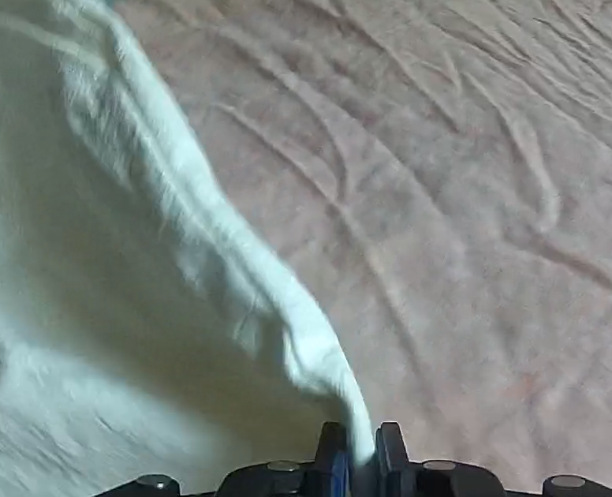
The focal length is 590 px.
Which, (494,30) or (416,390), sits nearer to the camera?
(416,390)

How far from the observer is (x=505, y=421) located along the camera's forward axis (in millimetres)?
176

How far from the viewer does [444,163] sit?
0.858ft

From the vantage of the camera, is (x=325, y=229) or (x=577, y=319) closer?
(x=577, y=319)

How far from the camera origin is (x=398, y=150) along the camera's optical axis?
10.75 inches

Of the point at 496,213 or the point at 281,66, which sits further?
the point at 281,66

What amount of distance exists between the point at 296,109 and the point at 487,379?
0.595 feet

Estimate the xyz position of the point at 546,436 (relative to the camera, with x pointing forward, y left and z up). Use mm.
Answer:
(169, -75, -59)

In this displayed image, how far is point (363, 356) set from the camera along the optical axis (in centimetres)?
20.3

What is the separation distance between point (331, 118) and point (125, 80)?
163 mm

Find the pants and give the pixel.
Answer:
(34, 212)

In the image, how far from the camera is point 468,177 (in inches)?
9.99

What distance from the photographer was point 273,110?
0.31 metres

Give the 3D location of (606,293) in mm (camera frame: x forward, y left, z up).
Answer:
(200, -112, -15)

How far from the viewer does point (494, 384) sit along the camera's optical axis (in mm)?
186

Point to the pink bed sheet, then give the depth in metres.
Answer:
(563,182), 0.242 metres

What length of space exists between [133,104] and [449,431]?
0.443 feet

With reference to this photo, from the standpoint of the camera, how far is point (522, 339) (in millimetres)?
195

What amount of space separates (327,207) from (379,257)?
0.123ft
